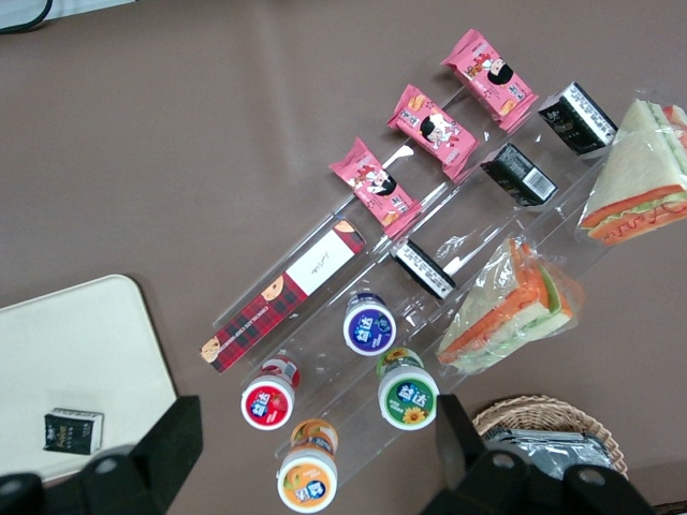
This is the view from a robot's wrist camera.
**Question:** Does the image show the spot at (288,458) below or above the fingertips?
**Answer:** In the image, the spot at (288,458) is below the fingertips.

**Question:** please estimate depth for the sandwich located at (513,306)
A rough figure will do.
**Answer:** 36 cm, roughly.

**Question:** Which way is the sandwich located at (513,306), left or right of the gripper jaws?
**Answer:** The sandwich located at (513,306)? right.

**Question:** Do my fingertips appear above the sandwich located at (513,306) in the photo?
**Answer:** No.

